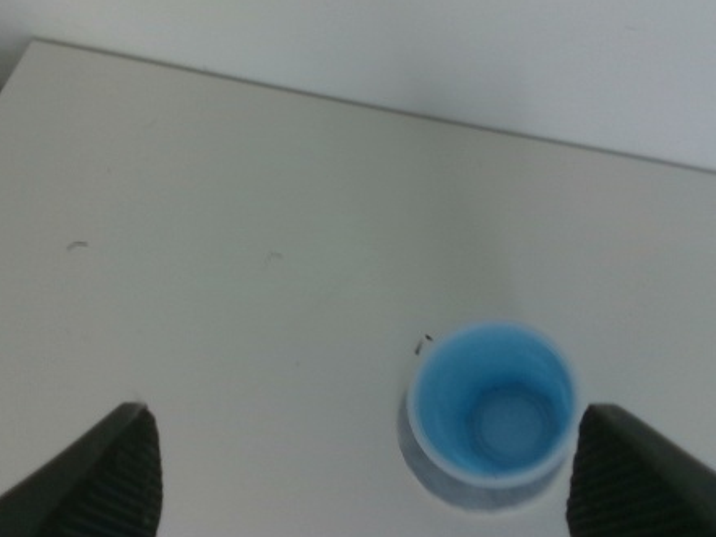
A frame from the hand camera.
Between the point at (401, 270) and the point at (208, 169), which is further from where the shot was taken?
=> The point at (208, 169) sits farther back.
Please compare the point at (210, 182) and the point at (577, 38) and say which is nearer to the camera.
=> That would be the point at (577, 38).
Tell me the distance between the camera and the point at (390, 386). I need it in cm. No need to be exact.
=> 40 cm or so.
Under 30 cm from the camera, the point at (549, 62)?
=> No
